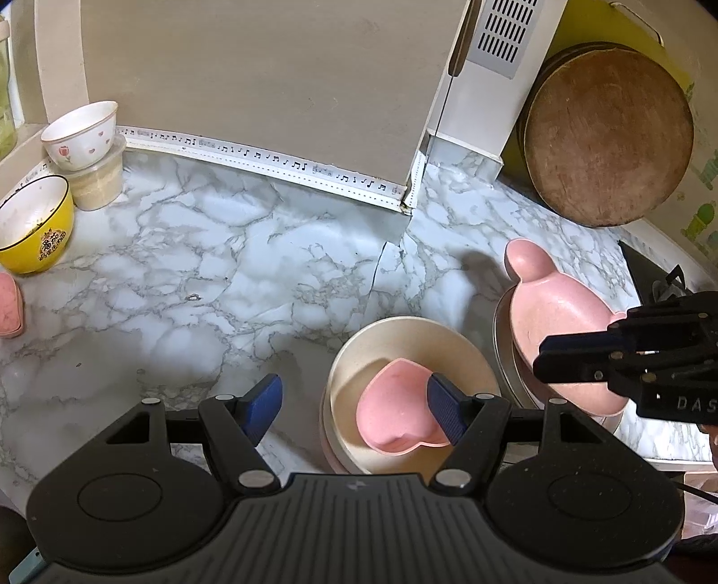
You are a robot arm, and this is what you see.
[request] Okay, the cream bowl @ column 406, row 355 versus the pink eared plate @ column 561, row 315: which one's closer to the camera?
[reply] The cream bowl
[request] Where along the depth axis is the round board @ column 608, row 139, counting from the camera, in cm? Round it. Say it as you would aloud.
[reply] Forty-one centimetres
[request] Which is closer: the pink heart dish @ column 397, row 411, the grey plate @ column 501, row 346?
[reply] The pink heart dish
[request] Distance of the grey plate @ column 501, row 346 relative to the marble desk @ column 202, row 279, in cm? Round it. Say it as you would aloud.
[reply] Thirty-one centimetres
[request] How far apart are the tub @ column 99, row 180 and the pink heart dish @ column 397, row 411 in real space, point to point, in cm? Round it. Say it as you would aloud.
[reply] Forty-five centimetres
